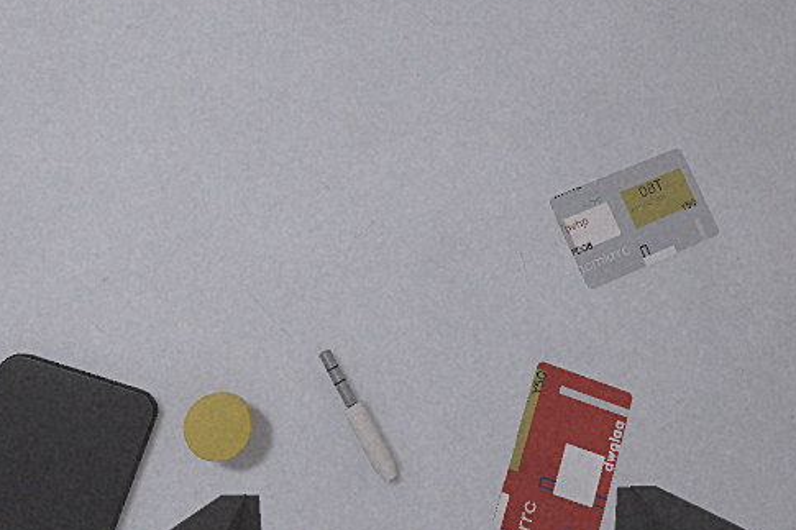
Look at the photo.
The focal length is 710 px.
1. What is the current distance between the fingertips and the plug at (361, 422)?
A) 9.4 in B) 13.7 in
A
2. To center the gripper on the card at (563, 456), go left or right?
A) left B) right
B
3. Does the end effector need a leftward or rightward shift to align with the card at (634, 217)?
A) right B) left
A
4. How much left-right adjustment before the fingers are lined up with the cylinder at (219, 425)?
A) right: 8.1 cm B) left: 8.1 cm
B
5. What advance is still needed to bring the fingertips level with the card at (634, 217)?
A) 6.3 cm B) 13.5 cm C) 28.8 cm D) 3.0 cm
C
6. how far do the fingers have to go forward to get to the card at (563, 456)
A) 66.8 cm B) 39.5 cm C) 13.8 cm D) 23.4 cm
D
